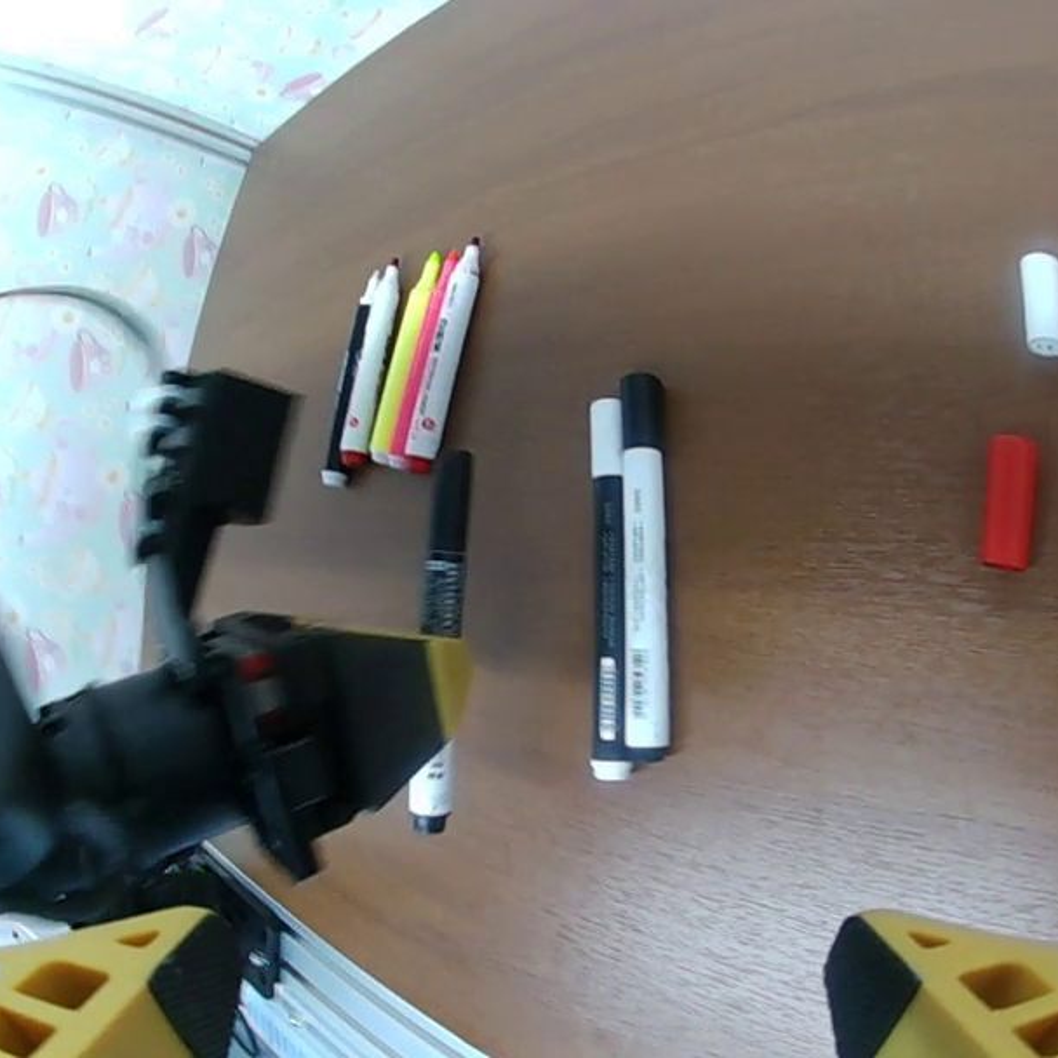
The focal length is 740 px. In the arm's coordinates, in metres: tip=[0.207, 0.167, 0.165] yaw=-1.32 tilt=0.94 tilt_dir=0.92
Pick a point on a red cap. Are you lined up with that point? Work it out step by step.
Red cap: at (1006, 549)
Where the gripper would land, going straight down: (879, 812)
Offset right in the image: about 0.049 m
Offset up in the image: about 0.074 m
Image right, in the arm's axes = (cos(yaw), sin(yaw)) = (cos(-1.32), sin(-1.32)) = (0.248, -0.969)
Image up, in the arm's axes = (-sin(yaw), cos(yaw)) = (0.969, 0.248)
Move = offset right * image right + offset up * image up = 0.049 * (0.248, -0.969) + 0.074 * (0.969, 0.248) = (0.084, -0.029) m
New position = tip + move = (0.207, 0.167) + (0.084, -0.029) = (0.291, 0.138) m
Distance to move = sqrt(0.084^2 + (-0.029)^2) = 0.089 m
Lined up (within 0.02 m)? 0.089 >= 0.02, so no
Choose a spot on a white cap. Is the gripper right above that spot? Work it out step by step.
White cap: at (1039, 270)
Where the gripper would land, going straight down: (879, 812)
Offset right in the image: about 0.083 m
Offset up in the image: about 0.158 m
Image right, in the arm's axes = (cos(yaw), sin(yaw)) = (cos(-1.32), sin(-1.32)) = (0.248, -0.969)
Image up, in the arm's axes = (-sin(yaw), cos(yaw)) = (0.969, 0.248)
Move = offset right * image right + offset up * image up = 0.083 * (0.248, -0.969) + 0.158 * (0.969, 0.248) = (0.174, -0.041) m
New position = tip + move = (0.207, 0.167) + (0.174, -0.041) = (0.381, 0.126) m
Distance to move = sqrt(0.174^2 + (-0.041)^2) = 0.179 m
Lined up (within 0.02 m)? 0.179 >= 0.02, so no
